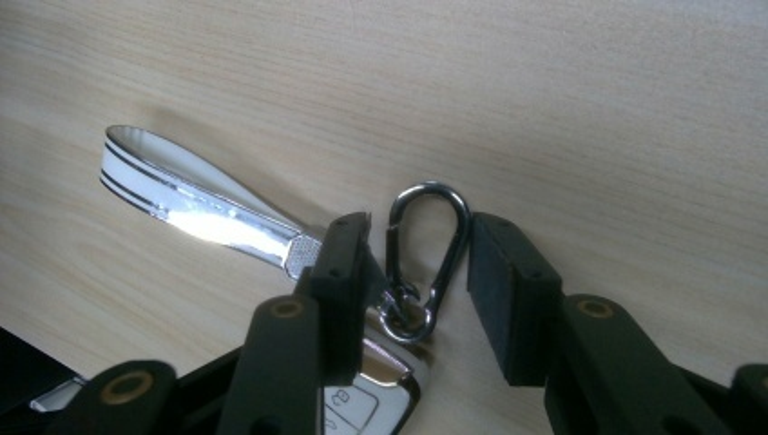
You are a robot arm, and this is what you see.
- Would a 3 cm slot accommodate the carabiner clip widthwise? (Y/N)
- Y
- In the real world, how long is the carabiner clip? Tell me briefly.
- Somewhere around 4.6 cm.
